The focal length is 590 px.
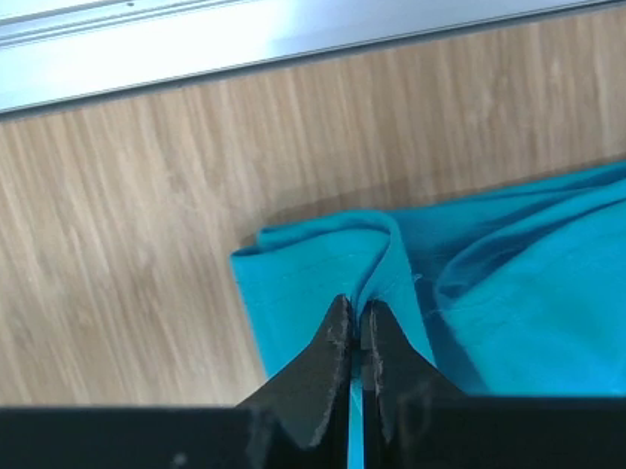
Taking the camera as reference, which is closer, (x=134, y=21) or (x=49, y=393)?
(x=134, y=21)

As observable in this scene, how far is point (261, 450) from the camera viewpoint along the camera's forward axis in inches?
1.38

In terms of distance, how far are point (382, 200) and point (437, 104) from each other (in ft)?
0.12

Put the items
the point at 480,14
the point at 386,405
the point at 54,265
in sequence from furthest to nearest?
the point at 54,265 → the point at 480,14 → the point at 386,405

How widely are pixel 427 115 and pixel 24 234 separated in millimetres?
142

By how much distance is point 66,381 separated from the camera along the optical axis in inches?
8.68

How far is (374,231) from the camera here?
0.623 ft

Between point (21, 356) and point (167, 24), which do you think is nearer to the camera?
point (167, 24)

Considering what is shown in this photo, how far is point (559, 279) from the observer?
0.19 meters

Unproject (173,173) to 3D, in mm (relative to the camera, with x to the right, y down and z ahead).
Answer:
(-46, -20, 200)

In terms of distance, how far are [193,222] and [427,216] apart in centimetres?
7.9

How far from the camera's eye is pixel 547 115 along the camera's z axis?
0.19 metres

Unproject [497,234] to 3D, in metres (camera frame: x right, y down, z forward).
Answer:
(0.061, 0.000, 0.190)

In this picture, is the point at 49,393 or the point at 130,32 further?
the point at 49,393

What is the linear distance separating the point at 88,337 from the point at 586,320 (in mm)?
176

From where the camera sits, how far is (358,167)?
196mm

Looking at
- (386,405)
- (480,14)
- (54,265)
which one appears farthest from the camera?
(54,265)

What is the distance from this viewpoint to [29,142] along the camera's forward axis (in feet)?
0.66

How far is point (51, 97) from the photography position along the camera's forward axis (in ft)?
0.68

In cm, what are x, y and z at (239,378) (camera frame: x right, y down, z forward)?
(-2.6, 5.3, 21.6)

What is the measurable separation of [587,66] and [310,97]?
91 millimetres

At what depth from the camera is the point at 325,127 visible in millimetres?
193

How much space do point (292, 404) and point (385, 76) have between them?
131mm
